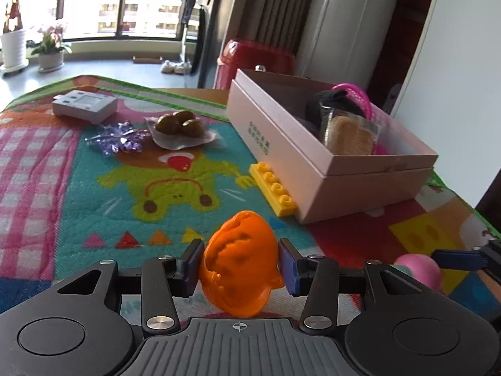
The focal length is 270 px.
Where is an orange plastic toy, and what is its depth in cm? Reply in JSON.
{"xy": [242, 266], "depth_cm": 12.0}
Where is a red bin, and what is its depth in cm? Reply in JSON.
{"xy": [256, 59], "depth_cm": 79.1}
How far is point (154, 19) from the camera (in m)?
2.371
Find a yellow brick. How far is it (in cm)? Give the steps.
Pixel: (271, 190)
Edges: (263, 195), (281, 183)
Size in pixels = sqrt((281 - 263)**2 + (195 - 183)**2) = 22 px
True size ~ 1.9 cm
Distance from the camera = focal length * true size / size in pixels = 270 * 1.9 / 22 = 23.3 cm
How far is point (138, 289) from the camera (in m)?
0.086
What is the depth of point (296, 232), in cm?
20.8
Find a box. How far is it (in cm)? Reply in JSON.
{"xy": [309, 174], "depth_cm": 19.8}
